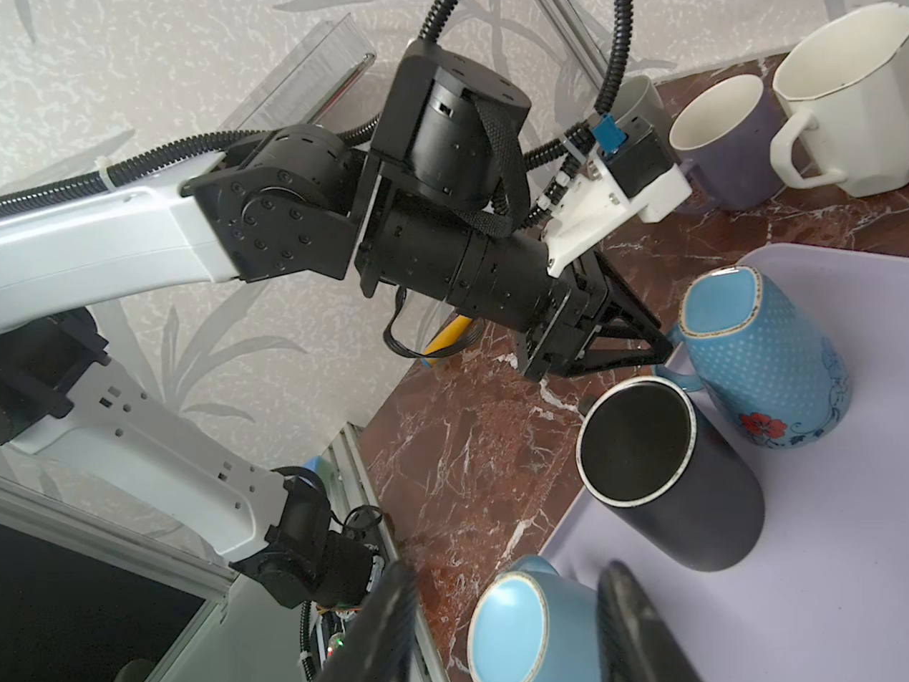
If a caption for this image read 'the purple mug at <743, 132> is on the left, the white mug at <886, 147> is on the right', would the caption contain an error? no
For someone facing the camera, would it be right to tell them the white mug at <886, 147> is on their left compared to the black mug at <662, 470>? yes
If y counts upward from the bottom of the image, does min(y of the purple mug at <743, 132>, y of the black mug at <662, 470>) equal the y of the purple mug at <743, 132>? no
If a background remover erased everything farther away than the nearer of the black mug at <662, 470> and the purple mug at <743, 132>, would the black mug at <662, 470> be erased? no
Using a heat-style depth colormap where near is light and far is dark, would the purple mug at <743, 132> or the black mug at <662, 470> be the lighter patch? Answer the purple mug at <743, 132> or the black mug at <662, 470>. the black mug
